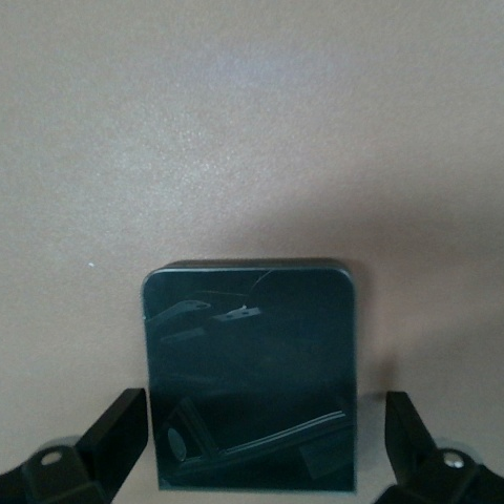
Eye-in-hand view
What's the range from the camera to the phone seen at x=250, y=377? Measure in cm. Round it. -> 14 centimeters
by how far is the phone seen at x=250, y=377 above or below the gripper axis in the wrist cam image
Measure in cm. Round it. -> up 2 centimeters
